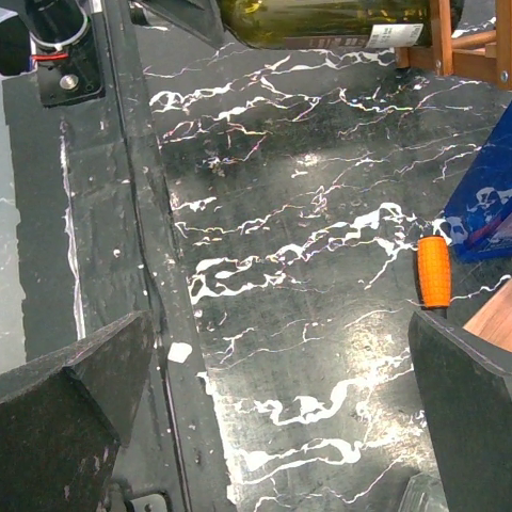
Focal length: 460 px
- In an unmirrored copy of the camera image, which side of the orange-handled screwdriver at <434, 282> would the bottle at <271, 24> appear on: left or right?
- left
- Passing an item from the spot of the bottle at <271, 24> to the spot of the orange-handled screwdriver at <434, 282>, which image direction does it move: right or left?
- right
